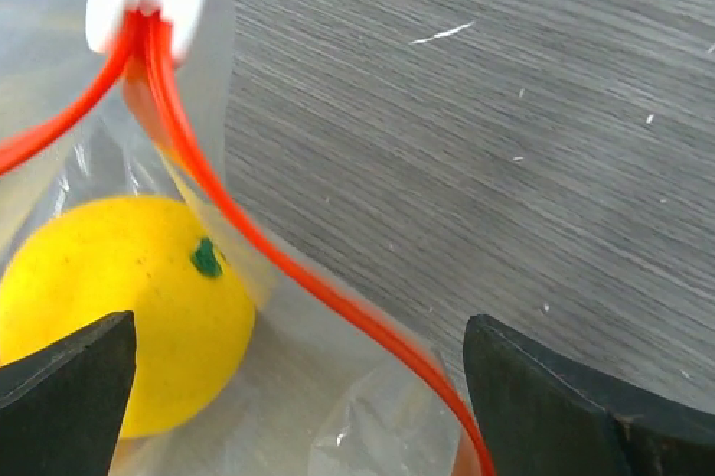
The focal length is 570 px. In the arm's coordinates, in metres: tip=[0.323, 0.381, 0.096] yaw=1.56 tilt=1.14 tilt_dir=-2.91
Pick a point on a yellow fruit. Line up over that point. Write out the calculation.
Yellow fruit: pixel (137, 253)
Where the gripper would land: (394, 342)
Gap right in the image ≈ -0.058 m
Gap up in the image ≈ 0.026 m
Image right, in the arm's axes = (cos(yaw), sin(yaw)) = (cos(1.56), sin(1.56)) = (0.011, 1.000)
Image up, in the arm's axes = (-sin(yaw), cos(yaw)) = (-1.000, 0.011)
Move = gap right × image right + gap up × image up = -0.058 × (0.011, 1.000) + 0.026 × (-1.000, 0.011) = (-0.027, -0.058) m
Goal = tip + move = (0.323, 0.381) + (-0.027, -0.058) = (0.296, 0.323) m
Distance to move = √((-0.027)² + (-0.058)²) = 0.064 m
Lined up before the move (within 0.02 m)? 0.064 ≥ 0.02, so no
